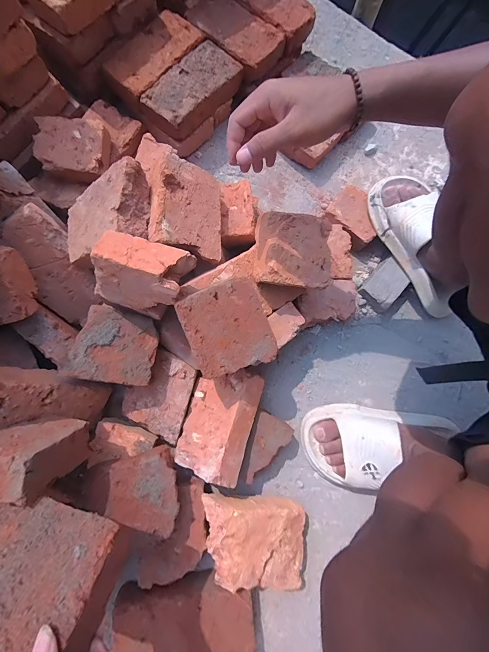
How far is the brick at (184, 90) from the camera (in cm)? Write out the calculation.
Edge pixels: (154, 125), (230, 56)
Real span ≈ 20.3 cm
Span in pixels = √((230 − 154)² + (125 − 56)²) = 103 px
Focal length ≈ 300 px
Distance from the camera = focal length × real span / span in pixels = 300 × 20.3 / 103 = 59.1 cm
